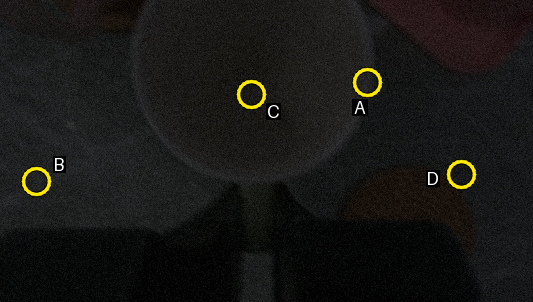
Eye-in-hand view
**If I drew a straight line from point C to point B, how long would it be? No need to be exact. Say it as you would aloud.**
one hundred seventy-seven millimetres

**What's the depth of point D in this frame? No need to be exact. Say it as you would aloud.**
two hundred twelve millimetres

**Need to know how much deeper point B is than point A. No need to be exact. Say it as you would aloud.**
one hundred seven millimetres

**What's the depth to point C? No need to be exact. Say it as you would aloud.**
one hundred forty-five millimetres

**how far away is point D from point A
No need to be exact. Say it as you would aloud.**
one hundred seventy-five millimetres

